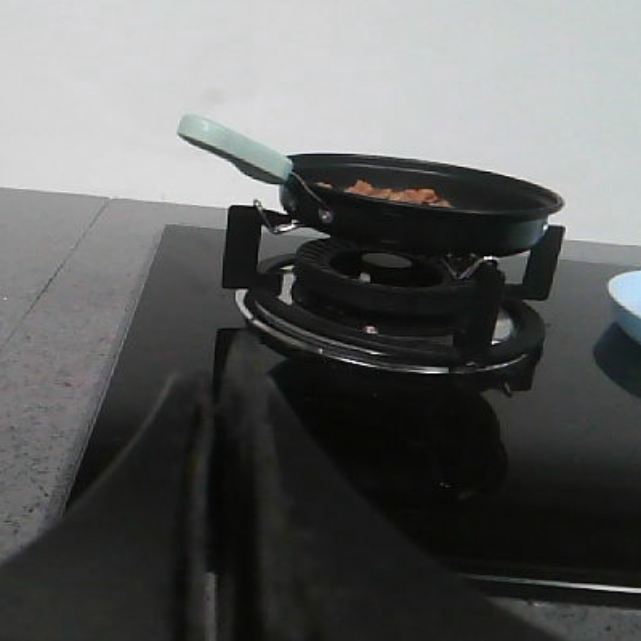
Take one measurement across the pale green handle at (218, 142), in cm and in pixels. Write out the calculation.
True span ~ 6.0 cm
Edge pixels: (178, 123), (288, 175)
Span in pixels = sqrt((288 - 178)**2 + (175 - 123)**2) = 122 px
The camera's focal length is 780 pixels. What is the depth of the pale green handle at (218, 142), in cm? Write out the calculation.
Depth = focal length * true span / span in pixels = 780 * 6.0 / 122 = 38.4 cm
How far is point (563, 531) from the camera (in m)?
0.29
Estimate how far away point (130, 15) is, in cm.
68.8
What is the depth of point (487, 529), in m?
0.28
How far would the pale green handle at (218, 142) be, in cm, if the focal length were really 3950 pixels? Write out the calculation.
Depth = focal length * true span / span in pixels = 3950 * 6.0 / 122 = 194.3 cm
